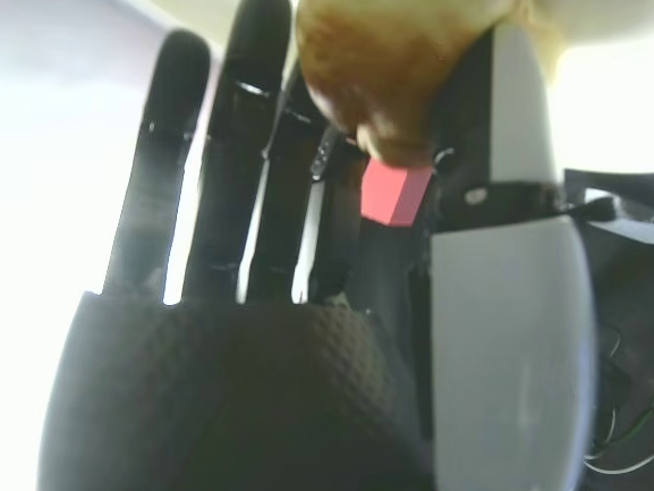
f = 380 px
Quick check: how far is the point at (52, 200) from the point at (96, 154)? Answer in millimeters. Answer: 76 mm
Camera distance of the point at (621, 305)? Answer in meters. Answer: 0.936 m
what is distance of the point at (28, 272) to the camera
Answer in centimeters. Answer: 43.3 cm
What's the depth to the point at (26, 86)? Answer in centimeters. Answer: 42.2 cm
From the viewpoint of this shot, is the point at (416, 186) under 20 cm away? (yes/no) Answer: No
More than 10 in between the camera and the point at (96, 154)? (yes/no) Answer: Yes
